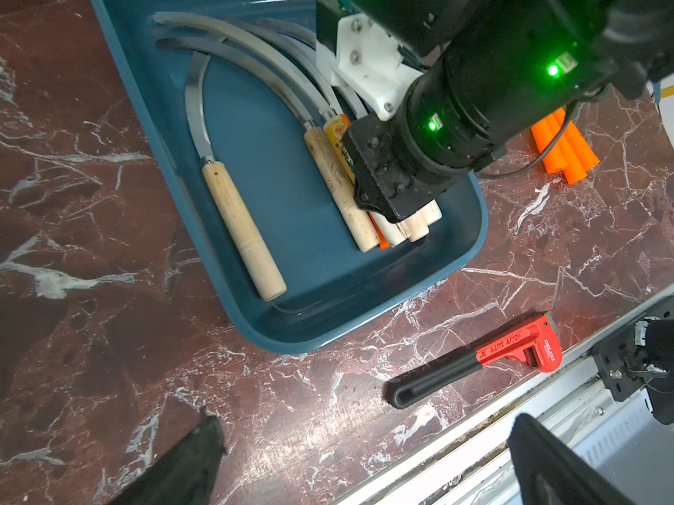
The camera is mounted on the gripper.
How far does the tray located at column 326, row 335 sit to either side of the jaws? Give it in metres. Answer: left by 0.030
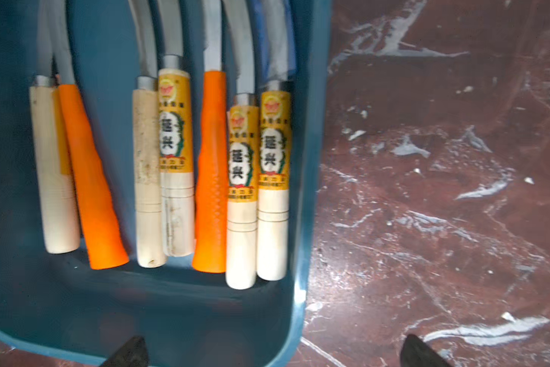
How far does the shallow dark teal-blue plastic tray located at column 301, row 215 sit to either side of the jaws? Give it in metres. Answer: right by 0.014
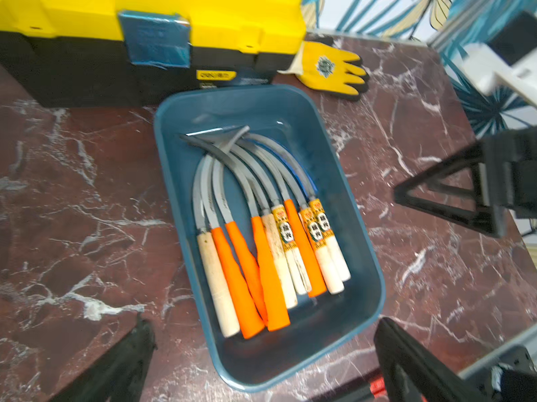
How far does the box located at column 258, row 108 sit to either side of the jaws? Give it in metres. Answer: left by 0.010
